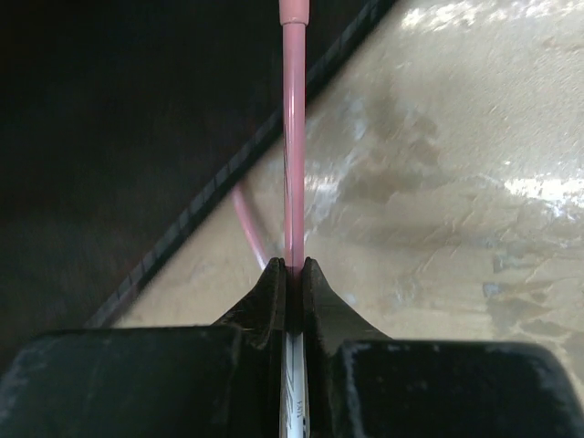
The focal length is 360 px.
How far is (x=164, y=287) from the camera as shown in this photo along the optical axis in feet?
0.85

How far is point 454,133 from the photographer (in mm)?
163

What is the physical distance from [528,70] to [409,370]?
0.16m

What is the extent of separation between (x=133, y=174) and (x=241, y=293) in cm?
9.9

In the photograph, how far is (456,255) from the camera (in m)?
0.18

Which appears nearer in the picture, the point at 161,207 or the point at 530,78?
the point at 530,78

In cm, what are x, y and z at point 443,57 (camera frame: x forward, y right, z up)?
(15.3, 6.2, 7.2)

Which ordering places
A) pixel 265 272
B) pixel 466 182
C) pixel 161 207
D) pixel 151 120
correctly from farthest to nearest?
pixel 161 207, pixel 151 120, pixel 466 182, pixel 265 272

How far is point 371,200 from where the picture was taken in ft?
0.61

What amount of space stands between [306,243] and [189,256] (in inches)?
3.36

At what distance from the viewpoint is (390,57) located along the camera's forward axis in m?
0.16

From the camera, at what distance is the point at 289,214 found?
0.12 metres

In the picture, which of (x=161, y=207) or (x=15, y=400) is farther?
(x=161, y=207)

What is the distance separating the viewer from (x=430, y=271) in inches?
7.50

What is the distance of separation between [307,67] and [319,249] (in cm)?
9.7

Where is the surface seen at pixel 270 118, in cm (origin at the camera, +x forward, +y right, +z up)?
(18.3, -1.5, 5.4)

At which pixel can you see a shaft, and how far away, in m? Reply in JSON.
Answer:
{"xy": [294, 138], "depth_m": 0.116}

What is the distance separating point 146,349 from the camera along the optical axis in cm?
3.3
